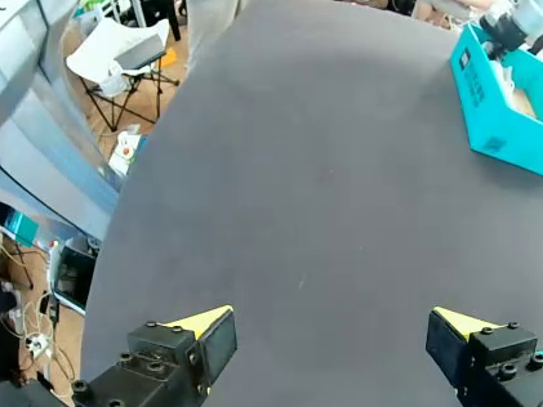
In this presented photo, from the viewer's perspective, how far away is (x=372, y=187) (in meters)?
0.414

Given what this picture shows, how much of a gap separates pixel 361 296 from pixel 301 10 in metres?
0.823

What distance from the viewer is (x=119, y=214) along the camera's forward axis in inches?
16.98

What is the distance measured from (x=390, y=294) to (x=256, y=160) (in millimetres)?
299

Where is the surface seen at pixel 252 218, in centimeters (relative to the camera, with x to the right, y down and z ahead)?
(-2.9, 2.2, 40.7)

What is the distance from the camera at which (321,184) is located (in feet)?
1.387

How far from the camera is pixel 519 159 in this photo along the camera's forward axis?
0.391 metres

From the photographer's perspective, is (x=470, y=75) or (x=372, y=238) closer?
(x=372, y=238)

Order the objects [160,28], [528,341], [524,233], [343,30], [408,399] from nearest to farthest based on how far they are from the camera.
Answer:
1. [528,341]
2. [408,399]
3. [524,233]
4. [343,30]
5. [160,28]

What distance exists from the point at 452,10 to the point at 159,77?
214.6 cm

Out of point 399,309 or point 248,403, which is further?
point 399,309

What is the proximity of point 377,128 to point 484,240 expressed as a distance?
11.29 inches

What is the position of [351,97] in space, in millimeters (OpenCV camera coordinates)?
(154, -219, 506)

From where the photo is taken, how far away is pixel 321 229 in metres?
0.391

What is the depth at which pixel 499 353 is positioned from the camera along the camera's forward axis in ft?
0.159

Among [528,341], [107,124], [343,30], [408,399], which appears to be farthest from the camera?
[107,124]

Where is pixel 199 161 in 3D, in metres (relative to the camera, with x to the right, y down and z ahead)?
(-0.128, -0.072, 0.461)

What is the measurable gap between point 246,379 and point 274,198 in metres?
0.267

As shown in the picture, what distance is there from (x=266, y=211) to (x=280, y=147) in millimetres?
121

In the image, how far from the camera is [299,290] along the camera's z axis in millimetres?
356

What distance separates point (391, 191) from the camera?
408 mm

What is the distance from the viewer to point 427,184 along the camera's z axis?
0.409 metres
